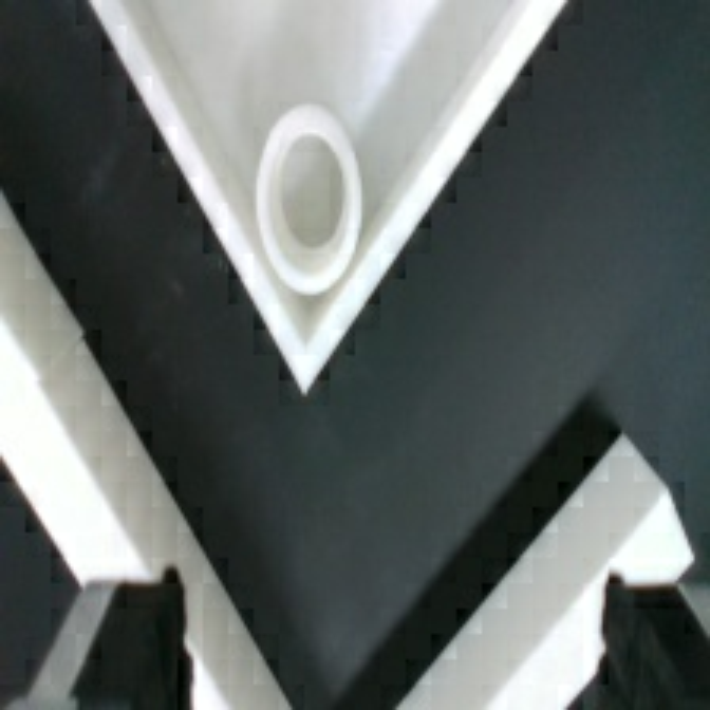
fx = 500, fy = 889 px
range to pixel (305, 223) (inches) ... 7
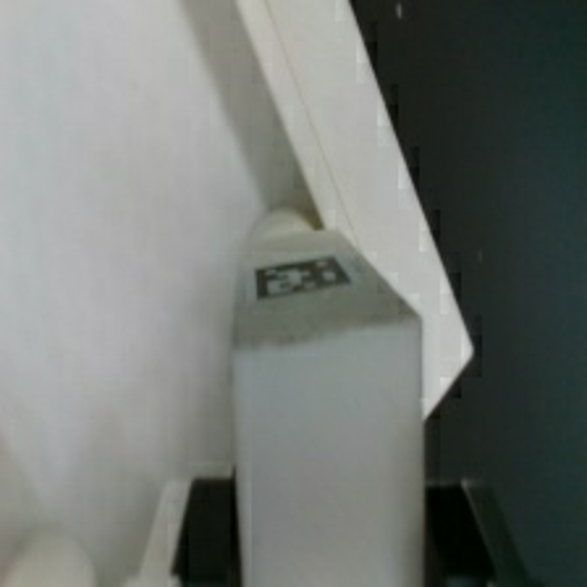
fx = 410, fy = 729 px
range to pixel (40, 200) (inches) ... 6
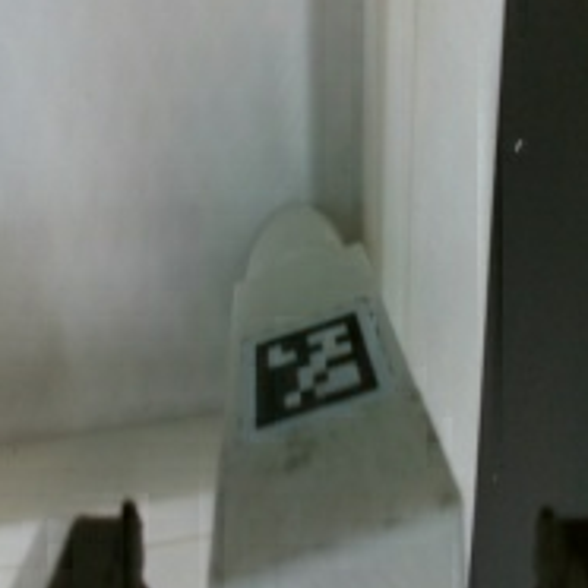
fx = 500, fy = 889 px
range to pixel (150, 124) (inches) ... 5
